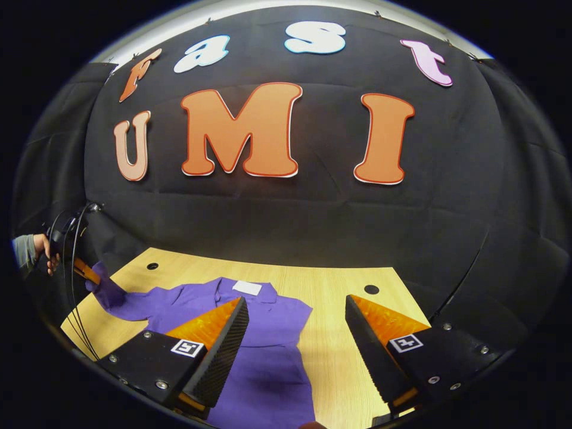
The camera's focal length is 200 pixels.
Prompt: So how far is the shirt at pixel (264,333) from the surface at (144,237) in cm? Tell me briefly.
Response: It comes to 70.8 cm.

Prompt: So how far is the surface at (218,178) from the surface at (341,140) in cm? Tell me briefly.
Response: It comes to 36.4 cm.

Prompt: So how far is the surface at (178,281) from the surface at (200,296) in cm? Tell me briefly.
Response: It comes to 14.6 cm.

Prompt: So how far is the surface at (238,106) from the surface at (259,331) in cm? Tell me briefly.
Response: It comes to 64.3 cm.

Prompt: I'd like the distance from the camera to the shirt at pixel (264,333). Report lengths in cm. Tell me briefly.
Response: Estimated at 37.5 cm.

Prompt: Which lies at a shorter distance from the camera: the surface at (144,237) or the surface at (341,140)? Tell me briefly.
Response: Should be the surface at (341,140).

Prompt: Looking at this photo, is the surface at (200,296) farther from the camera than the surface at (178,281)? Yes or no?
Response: no

